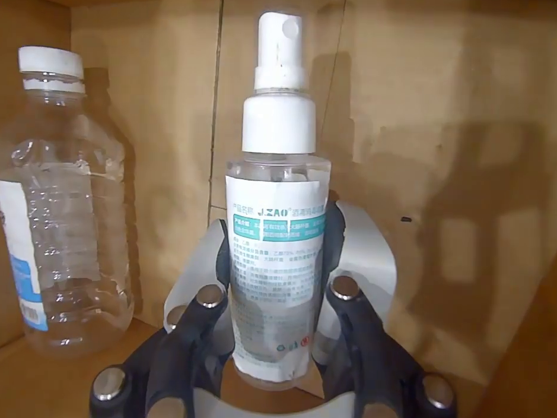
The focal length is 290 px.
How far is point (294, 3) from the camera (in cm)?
12.4
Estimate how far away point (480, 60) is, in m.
0.100
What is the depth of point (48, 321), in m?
0.172
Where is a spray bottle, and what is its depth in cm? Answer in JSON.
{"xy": [276, 188], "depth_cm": 8.7}
